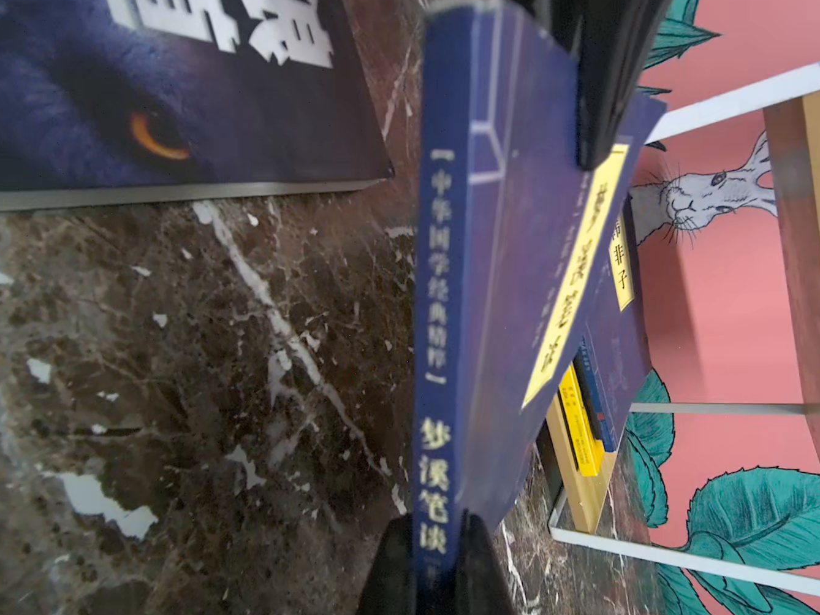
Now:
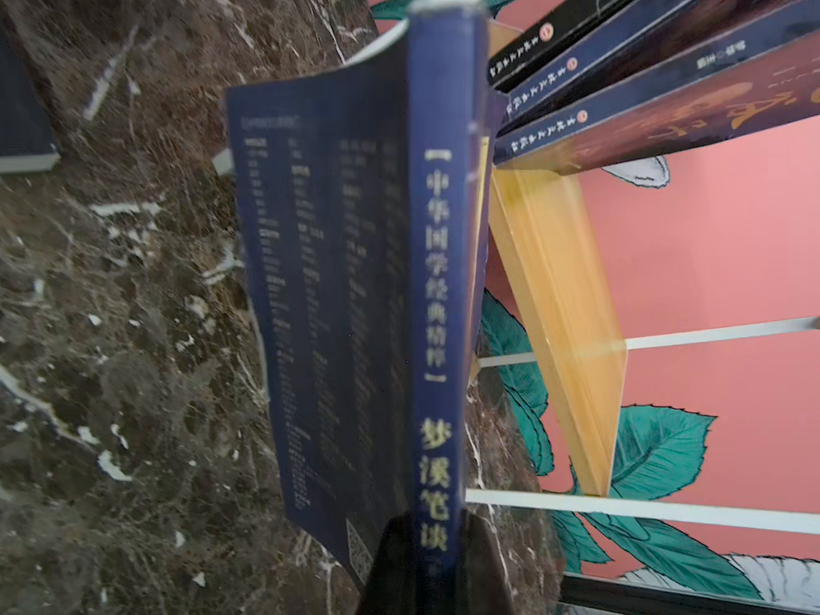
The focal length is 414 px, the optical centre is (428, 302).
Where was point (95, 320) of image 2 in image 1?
[388, 345]
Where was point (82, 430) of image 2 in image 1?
[382, 461]
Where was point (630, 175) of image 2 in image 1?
hidden
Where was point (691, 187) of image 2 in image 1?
out of view
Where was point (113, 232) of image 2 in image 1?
[398, 255]
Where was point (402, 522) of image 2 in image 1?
on the gripper
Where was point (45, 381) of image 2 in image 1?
[360, 407]
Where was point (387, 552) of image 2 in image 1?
on the gripper
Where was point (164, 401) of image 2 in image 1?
hidden
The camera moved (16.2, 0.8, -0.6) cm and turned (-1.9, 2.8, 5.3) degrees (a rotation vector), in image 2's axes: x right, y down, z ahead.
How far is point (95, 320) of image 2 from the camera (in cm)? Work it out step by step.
In image 1: (388, 345)
Lens distortion: small
Corrected for the turn = (388, 345) rotated by (1.9, -2.8, -5.3) degrees = (371, 336)
Parallax in x = 371 − 95 = 276 px
Pixels from centre = 371 − 428 = -57 px
Depth = (focal length × move right − pixels from centre × move ahead) / parallax = (414 × 16.2 − (-57) × (-0.6)) / 276 = (6706.8 − 34.2) / 276 = 6672.6 / 276 = 24.2 cm
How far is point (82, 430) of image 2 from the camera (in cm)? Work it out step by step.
In image 1: (382, 461)
Lens distortion: small, but non-square pixels can throw off triangulation
Estimated depth ≈ 22.6 cm
